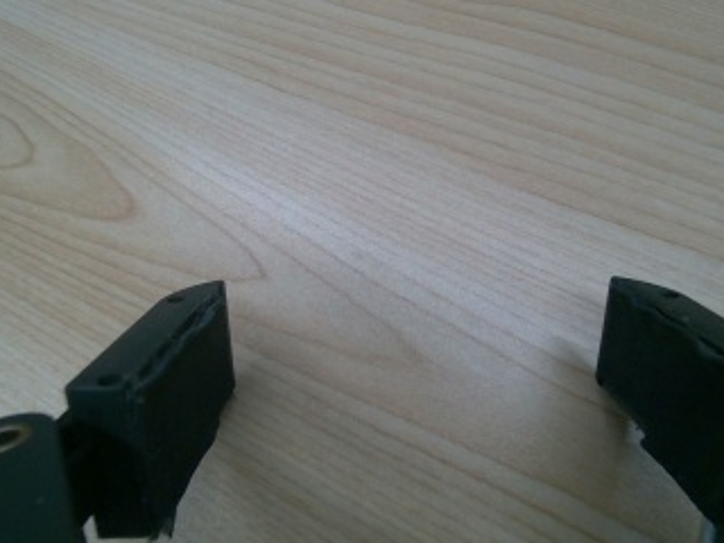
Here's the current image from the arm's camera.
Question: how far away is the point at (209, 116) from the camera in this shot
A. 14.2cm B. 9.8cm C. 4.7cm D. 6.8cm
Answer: A. 14.2cm

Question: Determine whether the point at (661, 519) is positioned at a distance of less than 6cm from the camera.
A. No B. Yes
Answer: A. No

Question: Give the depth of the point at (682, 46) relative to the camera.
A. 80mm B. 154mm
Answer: B. 154mm

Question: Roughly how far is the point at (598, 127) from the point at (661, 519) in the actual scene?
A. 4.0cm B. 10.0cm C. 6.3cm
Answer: B. 10.0cm

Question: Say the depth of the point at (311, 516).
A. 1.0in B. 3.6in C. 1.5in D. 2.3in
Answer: B. 3.6in

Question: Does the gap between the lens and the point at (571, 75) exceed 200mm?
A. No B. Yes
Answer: A. No

